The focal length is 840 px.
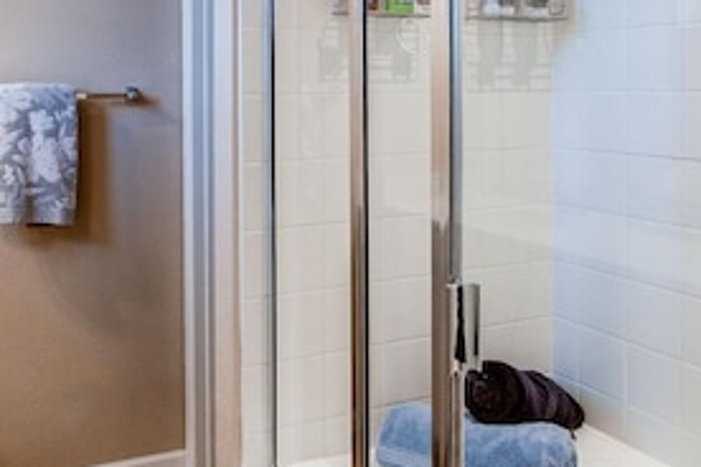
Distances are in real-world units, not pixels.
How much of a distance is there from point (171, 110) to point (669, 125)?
1.54 m

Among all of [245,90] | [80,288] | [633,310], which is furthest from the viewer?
[80,288]

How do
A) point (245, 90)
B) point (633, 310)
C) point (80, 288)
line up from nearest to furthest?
point (245, 90) < point (633, 310) < point (80, 288)

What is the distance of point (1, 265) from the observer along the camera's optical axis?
2564 mm

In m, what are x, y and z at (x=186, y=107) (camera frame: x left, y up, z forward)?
(0.55, 0.42, 2.76)

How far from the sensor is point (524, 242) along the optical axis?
7.26 feet

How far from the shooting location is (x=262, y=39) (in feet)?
6.01

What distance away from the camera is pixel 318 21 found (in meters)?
1.83

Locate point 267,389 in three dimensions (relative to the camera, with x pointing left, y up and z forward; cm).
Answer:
(19, -35, 192)

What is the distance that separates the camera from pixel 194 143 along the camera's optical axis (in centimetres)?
276

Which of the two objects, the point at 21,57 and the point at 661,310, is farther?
the point at 21,57

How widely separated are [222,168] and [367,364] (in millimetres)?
546

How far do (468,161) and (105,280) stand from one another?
4.67ft

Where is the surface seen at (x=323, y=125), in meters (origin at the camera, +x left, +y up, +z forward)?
(0.06, 0.24, 1.84)

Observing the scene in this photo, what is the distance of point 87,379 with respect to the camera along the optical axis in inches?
108

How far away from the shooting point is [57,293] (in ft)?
8.71

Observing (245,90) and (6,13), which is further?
(6,13)

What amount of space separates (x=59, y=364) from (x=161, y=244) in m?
0.50

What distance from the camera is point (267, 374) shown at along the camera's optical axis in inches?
75.5

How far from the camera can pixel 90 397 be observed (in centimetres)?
275

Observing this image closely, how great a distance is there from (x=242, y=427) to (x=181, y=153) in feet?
3.84

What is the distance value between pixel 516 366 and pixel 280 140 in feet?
2.92

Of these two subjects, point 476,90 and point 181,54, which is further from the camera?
point 181,54
